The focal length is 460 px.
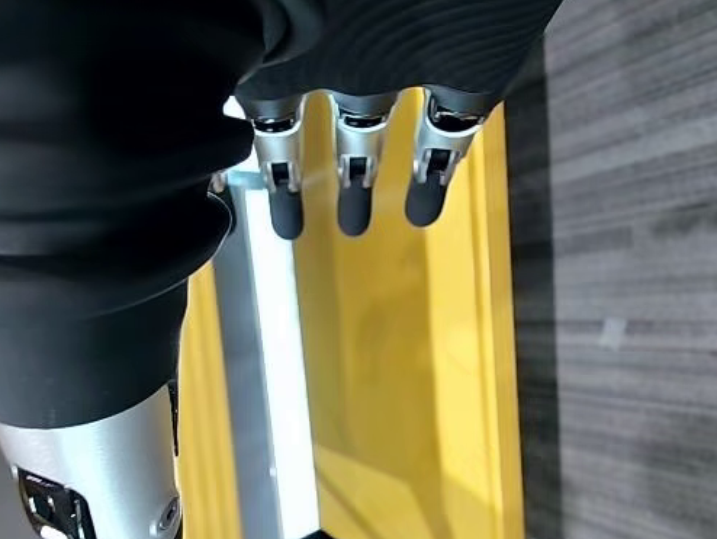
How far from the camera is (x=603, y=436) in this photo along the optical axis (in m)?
0.579

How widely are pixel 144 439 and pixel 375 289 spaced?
0.568m

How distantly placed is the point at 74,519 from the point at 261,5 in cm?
8.3

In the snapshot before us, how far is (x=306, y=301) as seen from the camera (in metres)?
0.788

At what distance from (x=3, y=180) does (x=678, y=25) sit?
625 millimetres

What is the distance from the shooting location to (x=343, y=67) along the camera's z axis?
8.3 centimetres

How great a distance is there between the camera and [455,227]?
52.1 centimetres

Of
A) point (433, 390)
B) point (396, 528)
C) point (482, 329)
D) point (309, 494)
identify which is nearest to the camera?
point (482, 329)

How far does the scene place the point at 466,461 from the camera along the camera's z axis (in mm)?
528

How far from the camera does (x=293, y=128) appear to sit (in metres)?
0.144

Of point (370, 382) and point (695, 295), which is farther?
point (370, 382)

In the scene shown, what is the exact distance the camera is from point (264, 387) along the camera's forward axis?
0.857 metres

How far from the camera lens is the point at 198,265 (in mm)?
65

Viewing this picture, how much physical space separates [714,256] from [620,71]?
225mm

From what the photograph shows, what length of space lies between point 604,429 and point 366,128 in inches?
22.87

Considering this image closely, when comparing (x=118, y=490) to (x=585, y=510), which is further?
(x=585, y=510)

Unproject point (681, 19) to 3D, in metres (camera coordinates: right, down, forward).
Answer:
(0.324, -0.250, 0.496)

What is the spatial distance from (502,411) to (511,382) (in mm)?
33

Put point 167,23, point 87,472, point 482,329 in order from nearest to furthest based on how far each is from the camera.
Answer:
point 167,23, point 87,472, point 482,329

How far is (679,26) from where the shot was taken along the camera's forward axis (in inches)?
19.58

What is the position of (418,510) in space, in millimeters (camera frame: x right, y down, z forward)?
(80, 323, 596)

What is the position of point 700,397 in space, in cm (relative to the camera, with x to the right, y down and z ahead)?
(36.5, 13.8, 50.1)

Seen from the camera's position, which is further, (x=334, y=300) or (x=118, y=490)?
(x=334, y=300)
